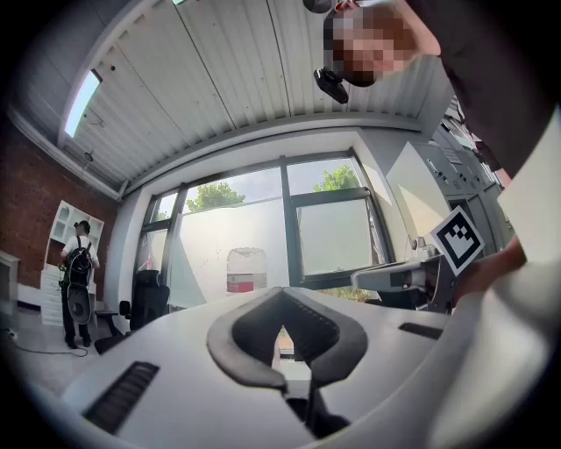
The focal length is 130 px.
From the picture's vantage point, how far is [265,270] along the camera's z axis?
77.0 cm

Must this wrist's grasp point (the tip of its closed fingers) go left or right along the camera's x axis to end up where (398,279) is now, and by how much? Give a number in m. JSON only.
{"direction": "right", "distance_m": 0.143}

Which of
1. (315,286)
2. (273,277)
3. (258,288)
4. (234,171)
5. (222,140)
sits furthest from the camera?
(234,171)

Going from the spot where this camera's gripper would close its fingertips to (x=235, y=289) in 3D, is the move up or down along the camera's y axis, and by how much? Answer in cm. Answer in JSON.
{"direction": "down", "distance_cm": 30.1}

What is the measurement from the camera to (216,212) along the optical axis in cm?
161.0

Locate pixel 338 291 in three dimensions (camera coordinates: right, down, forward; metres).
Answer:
(0.562, 0.645, 1.125)

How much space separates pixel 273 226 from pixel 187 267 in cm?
121.4

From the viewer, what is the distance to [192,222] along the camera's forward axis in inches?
64.75

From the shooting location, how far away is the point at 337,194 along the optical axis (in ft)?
4.356

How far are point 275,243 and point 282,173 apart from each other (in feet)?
2.723

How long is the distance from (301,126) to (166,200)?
99.44 inches

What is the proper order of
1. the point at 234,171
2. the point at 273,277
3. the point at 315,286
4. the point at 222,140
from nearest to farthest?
the point at 315,286
the point at 273,277
the point at 222,140
the point at 234,171

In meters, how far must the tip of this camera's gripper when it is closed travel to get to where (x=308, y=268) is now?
1.135

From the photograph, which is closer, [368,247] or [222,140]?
[368,247]

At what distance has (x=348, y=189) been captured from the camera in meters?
1.317

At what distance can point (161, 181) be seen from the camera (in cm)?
173.0

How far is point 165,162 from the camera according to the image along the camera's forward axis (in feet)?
5.335

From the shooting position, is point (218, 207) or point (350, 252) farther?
point (218, 207)

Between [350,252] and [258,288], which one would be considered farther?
[350,252]

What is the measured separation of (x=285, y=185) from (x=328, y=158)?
72.2cm

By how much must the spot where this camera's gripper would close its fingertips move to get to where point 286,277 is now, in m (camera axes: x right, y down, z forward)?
(0.051, 0.443, 1.069)

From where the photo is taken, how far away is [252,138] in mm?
1446

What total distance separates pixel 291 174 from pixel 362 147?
2.962 ft

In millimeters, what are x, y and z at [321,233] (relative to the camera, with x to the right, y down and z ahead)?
(402, 93, 1253)

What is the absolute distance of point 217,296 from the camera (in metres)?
1.229

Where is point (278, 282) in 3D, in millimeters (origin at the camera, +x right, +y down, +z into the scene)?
(-14, 548, 1175)

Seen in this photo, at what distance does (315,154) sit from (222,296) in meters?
2.022
